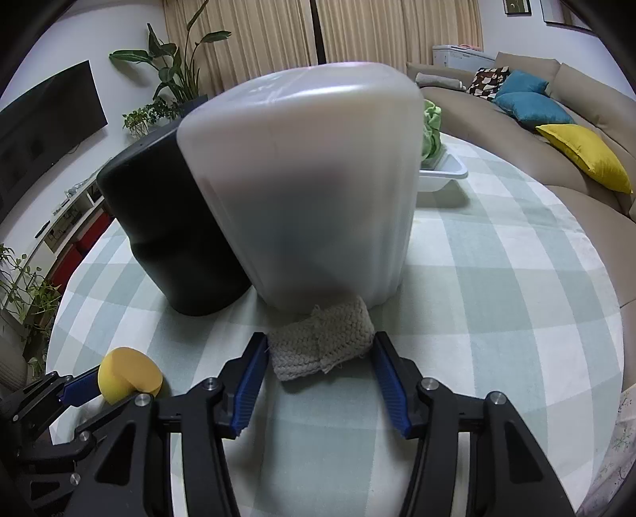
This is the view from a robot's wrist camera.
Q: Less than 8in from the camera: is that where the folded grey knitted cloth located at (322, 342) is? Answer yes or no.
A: Yes
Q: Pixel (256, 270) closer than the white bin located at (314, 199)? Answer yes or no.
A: No
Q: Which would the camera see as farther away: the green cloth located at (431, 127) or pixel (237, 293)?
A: green cloth located at (431, 127)
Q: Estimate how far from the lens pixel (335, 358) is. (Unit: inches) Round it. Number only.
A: 4
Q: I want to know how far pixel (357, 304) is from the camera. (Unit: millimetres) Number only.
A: 118
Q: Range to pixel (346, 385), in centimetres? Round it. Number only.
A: 11
